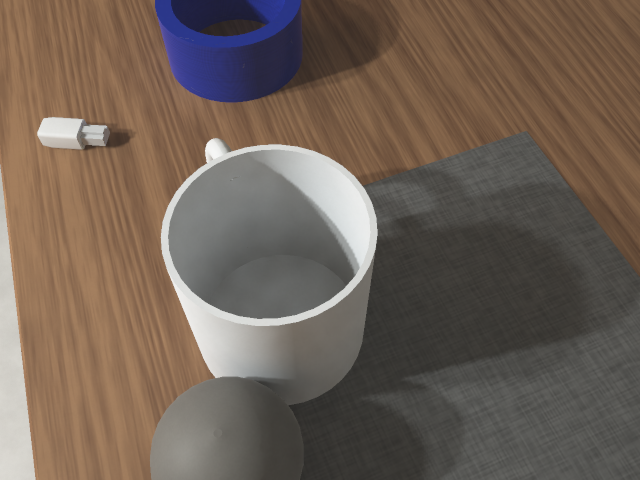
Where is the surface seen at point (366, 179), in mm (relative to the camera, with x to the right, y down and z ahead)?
(30, -38, 404)

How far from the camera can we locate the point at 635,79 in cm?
45.2

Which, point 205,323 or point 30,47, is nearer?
point 205,323

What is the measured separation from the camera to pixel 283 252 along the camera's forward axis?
366 mm

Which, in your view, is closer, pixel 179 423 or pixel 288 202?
pixel 179 423

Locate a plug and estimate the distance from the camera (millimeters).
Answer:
[71, 133], 406 millimeters

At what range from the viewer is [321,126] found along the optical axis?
0.428 m

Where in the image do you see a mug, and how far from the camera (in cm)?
[273, 265], 36.5 cm

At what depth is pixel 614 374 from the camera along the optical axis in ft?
1.098

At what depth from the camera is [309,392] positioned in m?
0.317

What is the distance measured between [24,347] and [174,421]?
0.130 meters

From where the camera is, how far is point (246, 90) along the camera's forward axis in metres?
0.432

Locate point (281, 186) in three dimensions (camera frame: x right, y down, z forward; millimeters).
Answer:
(-19, -26, 313)

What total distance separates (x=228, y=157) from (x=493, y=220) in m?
0.179

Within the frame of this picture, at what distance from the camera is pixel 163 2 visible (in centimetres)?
42.2

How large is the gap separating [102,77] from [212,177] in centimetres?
21.2

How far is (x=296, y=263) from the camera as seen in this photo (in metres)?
0.366

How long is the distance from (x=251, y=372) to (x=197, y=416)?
0.123 feet

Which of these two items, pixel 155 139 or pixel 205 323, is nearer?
pixel 205 323
